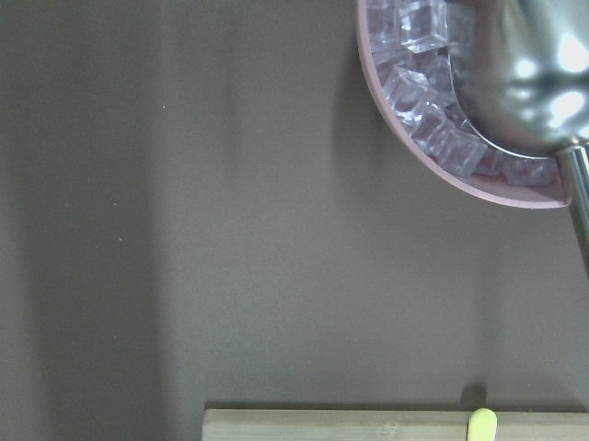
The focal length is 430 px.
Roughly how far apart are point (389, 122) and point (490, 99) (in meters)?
0.06

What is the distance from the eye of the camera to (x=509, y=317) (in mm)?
341

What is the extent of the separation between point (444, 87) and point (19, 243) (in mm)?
295

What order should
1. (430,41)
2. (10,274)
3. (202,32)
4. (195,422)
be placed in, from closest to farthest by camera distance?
(430,41), (202,32), (10,274), (195,422)

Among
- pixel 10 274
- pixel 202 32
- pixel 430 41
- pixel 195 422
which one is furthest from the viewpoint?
pixel 195 422

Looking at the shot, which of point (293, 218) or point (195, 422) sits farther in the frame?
point (195, 422)

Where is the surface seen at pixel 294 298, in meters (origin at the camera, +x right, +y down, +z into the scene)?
(-0.001, 0.060, 0.321)

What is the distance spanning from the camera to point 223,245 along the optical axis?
1.012ft

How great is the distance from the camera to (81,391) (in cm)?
32.2

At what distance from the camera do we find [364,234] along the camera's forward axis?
12.45 inches

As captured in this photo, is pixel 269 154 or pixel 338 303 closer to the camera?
pixel 269 154

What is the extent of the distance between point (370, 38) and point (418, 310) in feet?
0.68

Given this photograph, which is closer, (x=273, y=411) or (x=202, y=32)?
(x=202, y=32)

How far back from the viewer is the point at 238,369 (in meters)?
0.33

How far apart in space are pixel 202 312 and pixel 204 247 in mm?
51

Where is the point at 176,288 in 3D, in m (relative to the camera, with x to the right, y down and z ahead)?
(-0.088, 0.051, 0.312)

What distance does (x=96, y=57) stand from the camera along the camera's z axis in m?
0.28

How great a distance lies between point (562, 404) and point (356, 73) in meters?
0.33

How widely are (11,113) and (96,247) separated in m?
0.10

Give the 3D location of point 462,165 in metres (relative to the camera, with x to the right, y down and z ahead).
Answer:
(0.095, -0.030, 0.242)

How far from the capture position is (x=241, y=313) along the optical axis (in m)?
0.32

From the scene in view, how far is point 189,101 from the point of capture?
0.938 feet

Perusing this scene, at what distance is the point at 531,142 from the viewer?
0.22 metres
